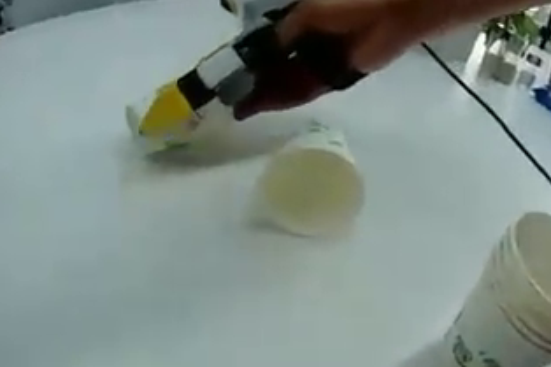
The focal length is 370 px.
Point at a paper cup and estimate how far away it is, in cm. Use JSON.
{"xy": [311, 187], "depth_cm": 26.3}
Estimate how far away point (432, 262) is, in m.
0.285
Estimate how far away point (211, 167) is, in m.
0.328
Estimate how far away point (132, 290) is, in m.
0.227
